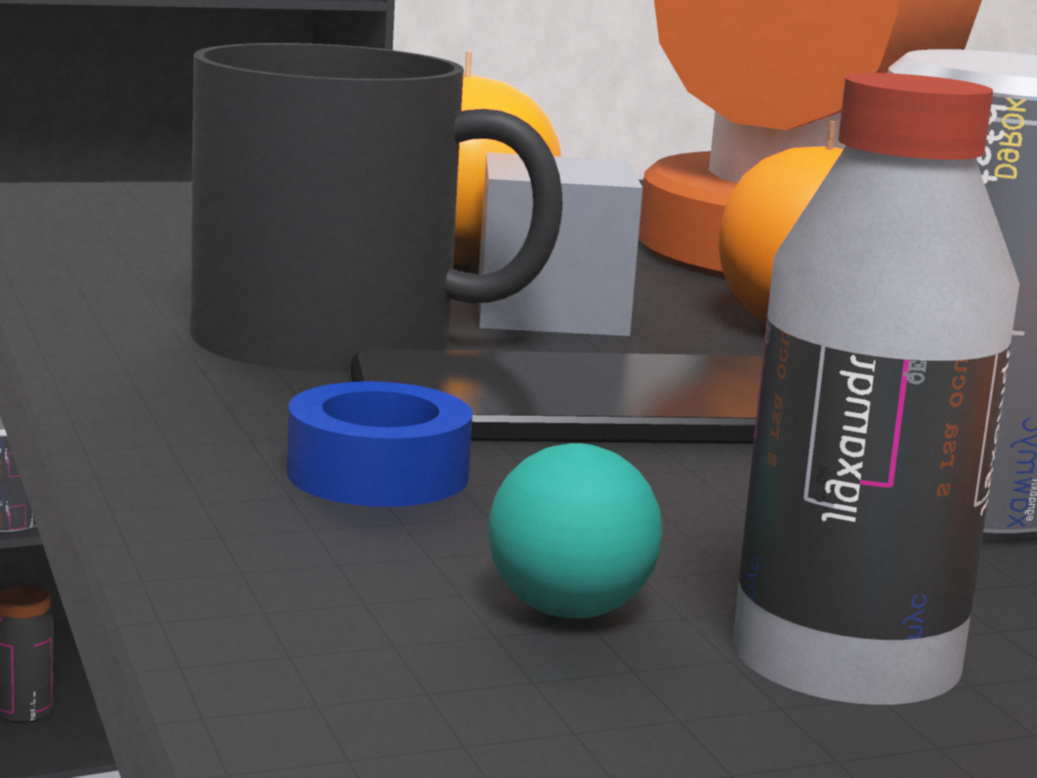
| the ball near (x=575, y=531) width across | 3.9cm |
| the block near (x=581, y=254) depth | 65.7cm |
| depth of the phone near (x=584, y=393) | 56.7cm |
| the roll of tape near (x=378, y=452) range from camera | 48.1cm |
